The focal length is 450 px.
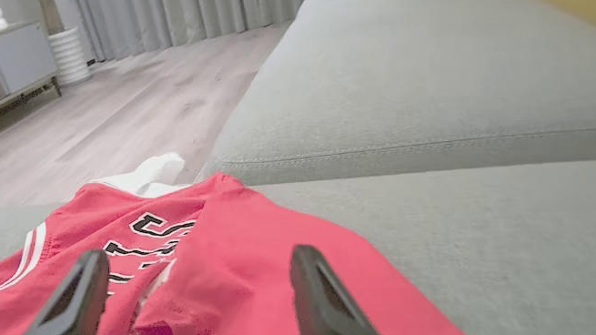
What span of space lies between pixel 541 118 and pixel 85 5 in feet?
12.529

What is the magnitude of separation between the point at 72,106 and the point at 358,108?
236.3cm

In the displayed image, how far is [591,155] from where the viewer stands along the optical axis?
0.503 metres

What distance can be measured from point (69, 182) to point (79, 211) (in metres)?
1.246

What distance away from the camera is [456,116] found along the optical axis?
1.776 feet

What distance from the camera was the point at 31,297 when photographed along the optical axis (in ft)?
0.849

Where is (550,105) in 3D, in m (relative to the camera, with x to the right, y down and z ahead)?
(0.251, -0.060, 0.531)

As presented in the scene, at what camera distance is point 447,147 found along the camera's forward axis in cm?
52.4

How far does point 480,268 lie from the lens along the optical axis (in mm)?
259

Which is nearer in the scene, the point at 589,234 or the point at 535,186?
the point at 589,234

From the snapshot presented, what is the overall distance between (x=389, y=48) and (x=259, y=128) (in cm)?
26.4

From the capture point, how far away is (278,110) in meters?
0.631

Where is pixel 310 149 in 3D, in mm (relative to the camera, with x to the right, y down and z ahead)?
(13, -20, 554)

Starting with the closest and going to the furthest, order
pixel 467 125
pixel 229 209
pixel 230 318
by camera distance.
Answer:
1. pixel 230 318
2. pixel 229 209
3. pixel 467 125

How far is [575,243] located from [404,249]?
85 mm

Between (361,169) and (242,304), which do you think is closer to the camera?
(242,304)

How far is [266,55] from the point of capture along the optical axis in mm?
2642

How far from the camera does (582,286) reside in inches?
9.47

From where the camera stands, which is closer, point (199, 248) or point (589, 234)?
point (199, 248)

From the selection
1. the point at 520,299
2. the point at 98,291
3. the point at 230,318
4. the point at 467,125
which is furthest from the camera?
the point at 467,125

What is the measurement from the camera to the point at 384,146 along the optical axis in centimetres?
53.8

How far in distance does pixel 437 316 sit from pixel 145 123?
1.870 m

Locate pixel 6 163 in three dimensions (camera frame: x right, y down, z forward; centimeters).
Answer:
(-126.1, -3.5, 177.1)
